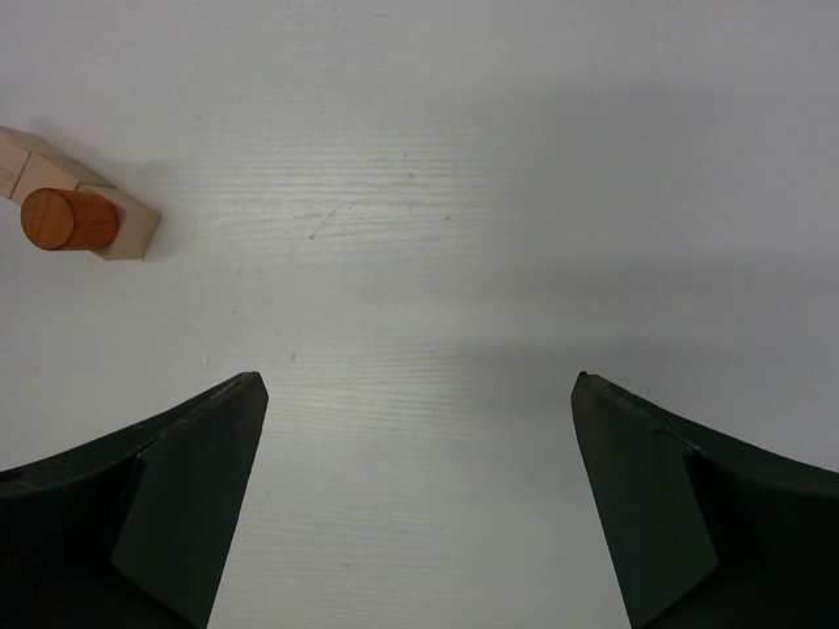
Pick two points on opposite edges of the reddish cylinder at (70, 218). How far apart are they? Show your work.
Real span ≈ 2.7 cm
Edges: (70, 190), (70, 249)
Apparent span = 249 - 190 = 59 px
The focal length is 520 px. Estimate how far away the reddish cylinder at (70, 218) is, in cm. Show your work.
Distance = focal length × real span / apparent span = 520 × 2.7 / 59 = 23.8 cm
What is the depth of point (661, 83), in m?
0.25
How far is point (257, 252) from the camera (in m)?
0.29
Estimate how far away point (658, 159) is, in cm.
25.7
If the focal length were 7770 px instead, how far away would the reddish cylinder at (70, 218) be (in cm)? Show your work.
Distance = focal length × real span / apparent span = 7770 × 2.7 / 59 = 355.6 cm
